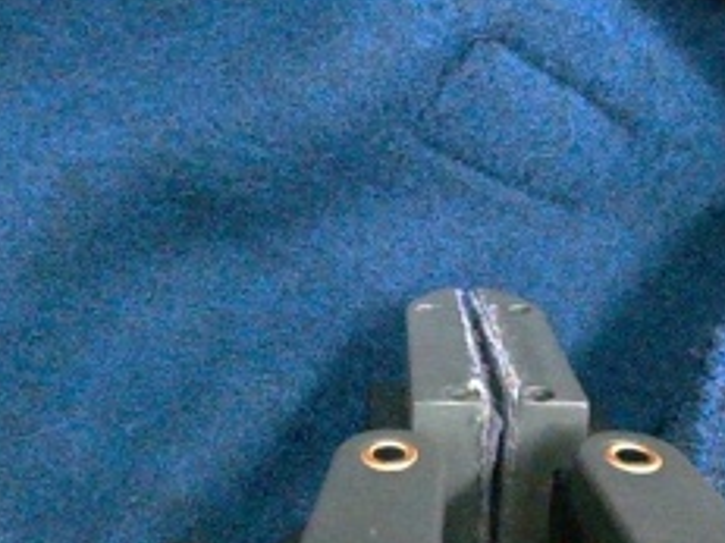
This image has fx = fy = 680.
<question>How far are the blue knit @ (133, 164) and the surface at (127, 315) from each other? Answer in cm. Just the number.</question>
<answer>2.6</answer>
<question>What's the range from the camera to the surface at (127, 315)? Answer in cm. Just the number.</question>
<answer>11.6</answer>
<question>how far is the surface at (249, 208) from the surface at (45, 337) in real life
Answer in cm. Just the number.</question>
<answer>3.9</answer>
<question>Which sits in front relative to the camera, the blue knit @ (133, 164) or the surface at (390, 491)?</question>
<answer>surface at (390, 491)</answer>
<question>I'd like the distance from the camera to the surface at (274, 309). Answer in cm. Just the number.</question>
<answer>11.8</answer>
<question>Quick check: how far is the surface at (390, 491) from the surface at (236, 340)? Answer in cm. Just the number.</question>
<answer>5.6</answer>
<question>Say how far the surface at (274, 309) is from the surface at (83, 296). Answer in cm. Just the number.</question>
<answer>3.1</answer>
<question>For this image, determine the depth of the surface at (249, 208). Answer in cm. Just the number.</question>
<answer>12.2</answer>
